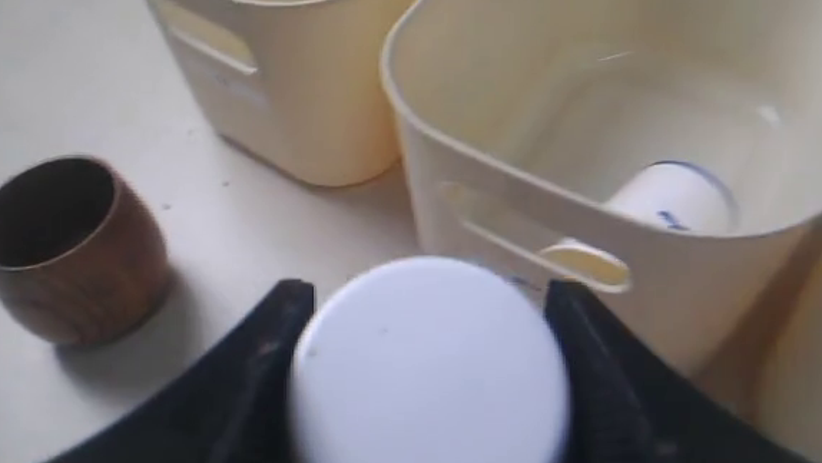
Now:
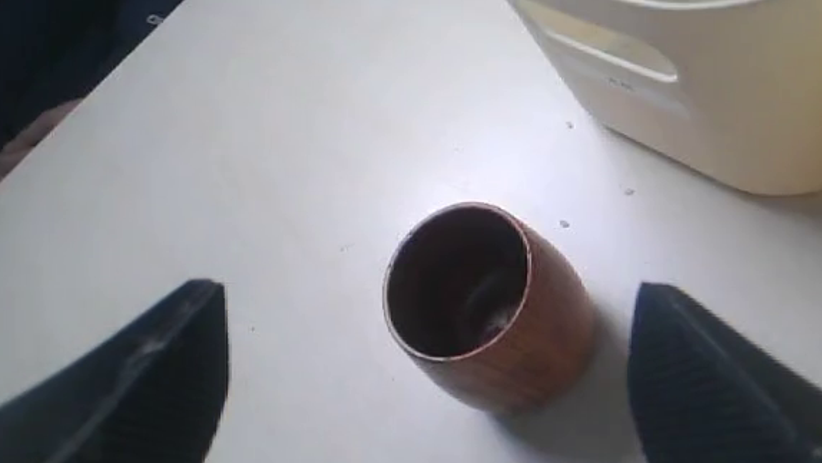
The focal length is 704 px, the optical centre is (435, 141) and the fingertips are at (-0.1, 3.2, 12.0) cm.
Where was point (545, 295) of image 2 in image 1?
[125, 224]
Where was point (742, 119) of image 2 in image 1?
[298, 109]
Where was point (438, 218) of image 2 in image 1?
[44, 166]
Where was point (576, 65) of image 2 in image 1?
[194, 65]
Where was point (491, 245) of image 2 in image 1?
[87, 196]
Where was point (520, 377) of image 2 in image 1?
[87, 293]
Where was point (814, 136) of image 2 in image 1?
[344, 132]
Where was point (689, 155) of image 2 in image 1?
[270, 149]
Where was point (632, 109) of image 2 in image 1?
[233, 108]
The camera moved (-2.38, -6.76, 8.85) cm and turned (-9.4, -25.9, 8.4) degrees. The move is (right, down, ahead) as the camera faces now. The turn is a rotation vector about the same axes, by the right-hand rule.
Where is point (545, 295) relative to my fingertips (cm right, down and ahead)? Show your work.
Match in image 1: (125, 224)
Lens distortion: small
With the camera's turn undone = (125, 224) rotated by (9.4, 25.9, -8.4) degrees = (467, 123)
Parallax in y = 123 - 295 = -172 px
Pixels from centre = 123 - 141 = -18 px
Depth = (focal length * move down - pixels from centre * move ahead) / parallax = (704 * (-6.76) - (-18) * 8.85) / (-172) = (-4759.04 - (-159.3)) / (-172) = -4599.74 / (-172) = 26.7 cm
Right of the camera = (x - centre x) * depth / focal length = (545 - 435) * 26.7 / 704 = 4.2 cm
Down from the camera = (y - centre y) * depth / focal length = (295 - 141) * 26.7 / 704 = 5.8 cm
Offset = (right, down, depth) - fingertips = (4.2, 5.8, 26.7) - (-0.1, 3.2, 12.0) = (4.3, 2.6, 14.7) cm
If I closed now, would that point be between the fingertips? no
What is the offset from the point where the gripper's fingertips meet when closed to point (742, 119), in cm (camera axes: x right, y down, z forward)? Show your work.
Match in image 1: (298, 109)
Lens distortion: small
With the camera's turn undone = (298, 109) rotated by (9.4, 25.9, -8.4) degrees = (610, -15)
Parallax in y = -15 - 119 = -134 px
Pixels from centre = -15 - 141 = -156 px
Depth = (focal length * move down - pixels from centre * move ahead) / parallax = (704 * (-6.76) - (-156) * 8.85) / (-134) = (-4759.04 - (-1380.6)) / (-134) = -3378.44 / (-134) = 25.2 cm
Right of the camera = (x - centre x) * depth / focal length = (742 - 435) * 25.2 / 704 = 11.0 cm
Down from the camera = (y - centre y) * depth / focal length = (119 - 141) * 25.2 / 704 = -0.8 cm
Offset = (right, down, depth) - fingertips = (11.0, -0.8, 25.2) - (-0.1, 3.2, 12.0) = (11.1, -4.0, 13.2) cm
If I closed now, would that point be between the fingertips? no
